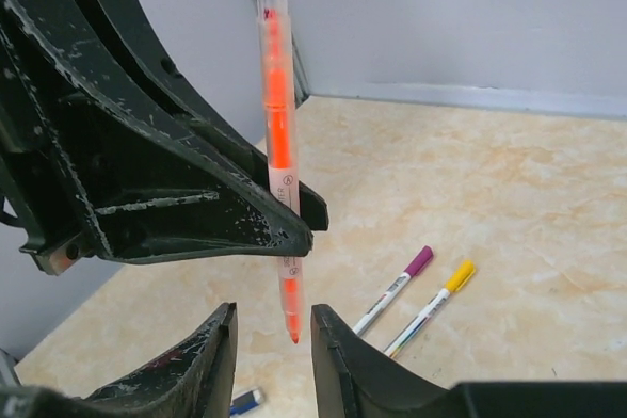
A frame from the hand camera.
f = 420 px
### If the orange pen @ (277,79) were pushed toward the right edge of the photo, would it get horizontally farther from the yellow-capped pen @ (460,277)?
no

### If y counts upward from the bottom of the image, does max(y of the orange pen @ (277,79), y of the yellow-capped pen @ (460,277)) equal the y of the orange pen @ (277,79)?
yes

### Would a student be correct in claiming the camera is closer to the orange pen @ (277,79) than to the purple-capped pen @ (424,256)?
yes

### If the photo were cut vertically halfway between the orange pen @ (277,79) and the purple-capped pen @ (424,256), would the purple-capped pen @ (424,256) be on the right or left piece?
right

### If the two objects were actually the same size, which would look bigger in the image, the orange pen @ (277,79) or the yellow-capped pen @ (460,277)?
the orange pen

